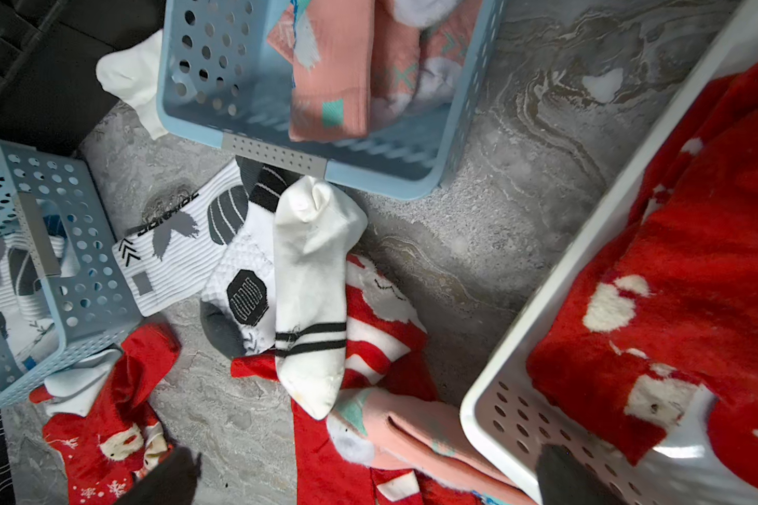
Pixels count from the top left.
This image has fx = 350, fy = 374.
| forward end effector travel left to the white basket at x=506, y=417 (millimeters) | 81 |
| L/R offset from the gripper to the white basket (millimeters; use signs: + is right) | +76 |
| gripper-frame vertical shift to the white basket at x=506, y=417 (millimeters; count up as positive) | -72 |
